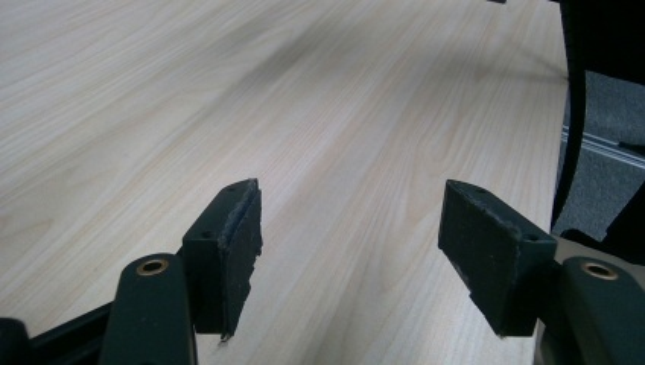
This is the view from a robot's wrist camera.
Operator: Could you work out the distance between the spot at pixel [61, 31] and the spot at pixel [460, 339]? Give it in inches. Format: JSON
Robot: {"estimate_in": 15.2}
Operator: Checking: how far is the spot at pixel [592, 75] from my camera right now? Give it in inches. Format: JSON
Robot: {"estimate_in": 53.7}
Operator: What's the camera depth reading for the spot at pixel [376, 15]? Give it in inches. Format: JSON
Robot: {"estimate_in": 12.9}
Operator: Tell me by how much the spot at pixel [46, 107] is farther from the camera than the spot at pixel [295, 272]. Give it in inches. Format: JSON
Robot: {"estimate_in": 2.6}
Operator: Which sits further from the lens, the spot at pixel [461, 234] or the spot at pixel [460, 339]? Format: JSON
Robot: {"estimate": "spot at pixel [460, 339]"}
Operator: How far is the spot at pixel [61, 31] from where the picture was taken? Give it in inches. Format: JSON
Robot: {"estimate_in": 11.5}
